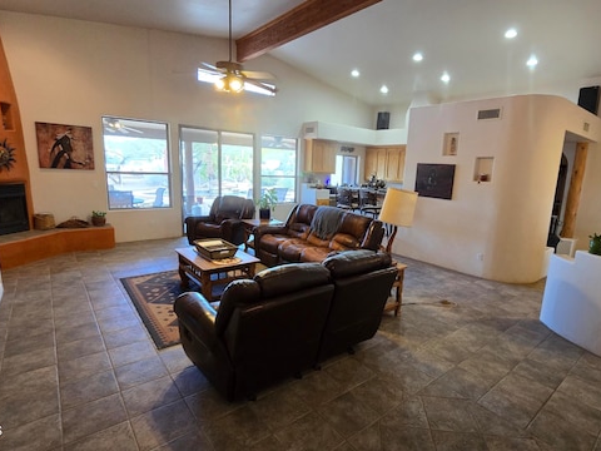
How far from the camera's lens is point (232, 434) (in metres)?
1.90

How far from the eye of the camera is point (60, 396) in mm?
2268

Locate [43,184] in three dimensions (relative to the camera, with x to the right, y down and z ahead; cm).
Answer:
(-421, -67, 566)

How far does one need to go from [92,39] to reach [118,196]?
264cm

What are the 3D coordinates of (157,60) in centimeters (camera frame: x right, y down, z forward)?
(-263, -307, 620)

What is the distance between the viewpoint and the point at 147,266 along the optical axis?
16.3 feet

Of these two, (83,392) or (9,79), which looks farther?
(9,79)

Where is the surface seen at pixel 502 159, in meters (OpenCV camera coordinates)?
(2.91, -0.94, 4.33)

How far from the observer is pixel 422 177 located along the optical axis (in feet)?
17.6

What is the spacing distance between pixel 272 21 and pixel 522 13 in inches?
148

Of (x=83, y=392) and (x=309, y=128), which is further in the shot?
(x=309, y=128)

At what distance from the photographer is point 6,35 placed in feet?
16.6

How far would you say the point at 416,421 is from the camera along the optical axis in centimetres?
198

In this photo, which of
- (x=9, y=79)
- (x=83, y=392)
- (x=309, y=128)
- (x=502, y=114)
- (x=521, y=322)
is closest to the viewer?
(x=83, y=392)

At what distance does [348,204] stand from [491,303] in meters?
4.65

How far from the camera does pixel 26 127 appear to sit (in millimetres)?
5414

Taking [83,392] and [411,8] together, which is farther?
[411,8]

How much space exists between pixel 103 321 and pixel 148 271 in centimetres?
148

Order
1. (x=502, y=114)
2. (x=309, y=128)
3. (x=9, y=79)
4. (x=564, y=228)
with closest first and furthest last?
1. (x=502, y=114)
2. (x=9, y=79)
3. (x=564, y=228)
4. (x=309, y=128)

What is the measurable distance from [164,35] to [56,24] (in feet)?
5.20

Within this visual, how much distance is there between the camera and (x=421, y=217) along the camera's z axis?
17.7 feet

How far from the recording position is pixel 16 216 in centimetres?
534

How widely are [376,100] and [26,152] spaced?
8025 millimetres
